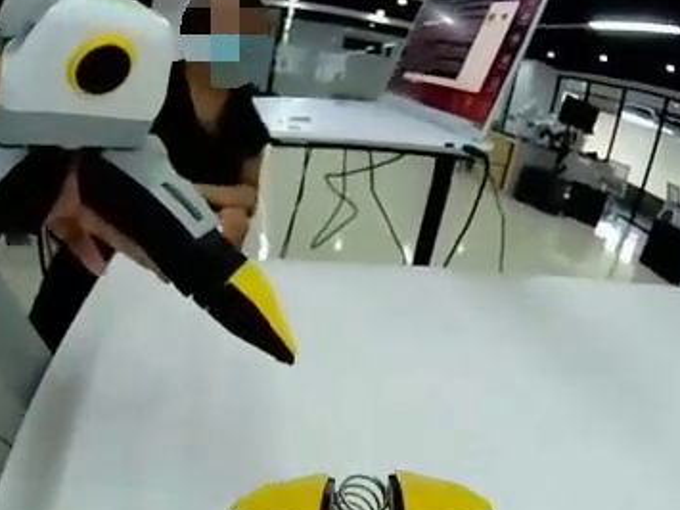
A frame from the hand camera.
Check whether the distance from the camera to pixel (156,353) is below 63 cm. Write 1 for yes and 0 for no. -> 1
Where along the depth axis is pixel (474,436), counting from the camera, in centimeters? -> The distance from the camera to pixel (474,436) is 23.6 cm.
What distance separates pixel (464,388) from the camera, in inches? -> Along the camera's viewing axis, pixel (464,388) is 11.1 in out.
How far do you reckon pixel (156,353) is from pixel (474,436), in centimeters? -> Taking depth into account, pixel (156,353) and pixel (474,436) are 22.9 cm apart.
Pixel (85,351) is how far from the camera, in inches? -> Measured from the camera, pixel (85,351) is 10.0 in away.
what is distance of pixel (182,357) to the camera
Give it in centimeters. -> Pixel (182,357) has a depth from the camera of 26.9 cm.
